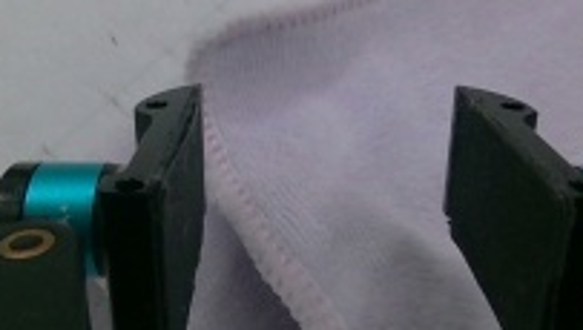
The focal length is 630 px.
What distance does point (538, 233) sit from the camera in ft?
0.260

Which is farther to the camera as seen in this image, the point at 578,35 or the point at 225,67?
the point at 578,35

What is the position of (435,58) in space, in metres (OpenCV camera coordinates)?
(0.040, -0.030, 0.172)

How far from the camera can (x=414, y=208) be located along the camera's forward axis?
0.143 m

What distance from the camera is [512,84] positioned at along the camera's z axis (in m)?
0.174

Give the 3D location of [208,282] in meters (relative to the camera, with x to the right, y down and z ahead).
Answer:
(-0.016, 0.023, 0.124)

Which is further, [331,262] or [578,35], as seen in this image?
[578,35]

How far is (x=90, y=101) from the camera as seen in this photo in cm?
15.0

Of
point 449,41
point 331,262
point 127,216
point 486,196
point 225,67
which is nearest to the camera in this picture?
point 127,216

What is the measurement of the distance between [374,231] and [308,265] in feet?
0.058

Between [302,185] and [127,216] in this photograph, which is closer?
[127,216]

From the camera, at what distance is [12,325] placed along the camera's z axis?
0.056 meters

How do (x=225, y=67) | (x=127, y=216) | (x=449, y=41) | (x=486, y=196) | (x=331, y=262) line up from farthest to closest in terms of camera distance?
(x=449, y=41) > (x=225, y=67) > (x=331, y=262) > (x=486, y=196) > (x=127, y=216)

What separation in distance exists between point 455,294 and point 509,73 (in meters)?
0.075

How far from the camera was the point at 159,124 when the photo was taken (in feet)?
0.299

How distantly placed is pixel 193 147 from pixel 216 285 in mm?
39

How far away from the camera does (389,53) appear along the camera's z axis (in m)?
0.170

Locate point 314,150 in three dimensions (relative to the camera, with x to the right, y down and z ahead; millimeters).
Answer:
(5, -4, 152)

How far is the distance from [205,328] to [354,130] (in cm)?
6.5

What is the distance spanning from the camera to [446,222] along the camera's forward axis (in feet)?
0.465

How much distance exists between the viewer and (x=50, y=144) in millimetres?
144

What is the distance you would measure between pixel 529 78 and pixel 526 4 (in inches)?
1.01

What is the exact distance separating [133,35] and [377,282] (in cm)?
8.7
